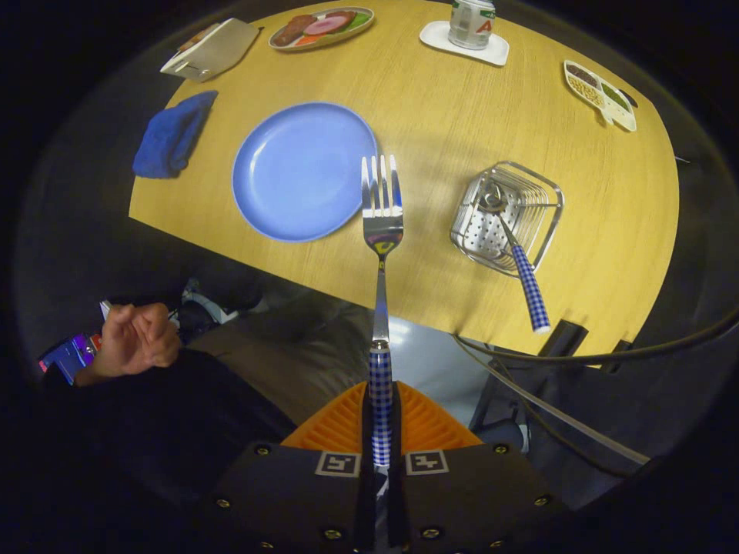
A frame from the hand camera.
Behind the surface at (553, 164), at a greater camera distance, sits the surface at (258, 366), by 9.6cm.
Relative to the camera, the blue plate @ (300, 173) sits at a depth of 29.3cm.
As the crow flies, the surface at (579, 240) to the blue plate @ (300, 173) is 37.7cm.
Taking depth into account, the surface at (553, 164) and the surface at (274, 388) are 49.9cm apart.
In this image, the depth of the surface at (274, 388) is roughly 28.9cm.
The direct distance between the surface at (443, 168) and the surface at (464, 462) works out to 30.9cm.
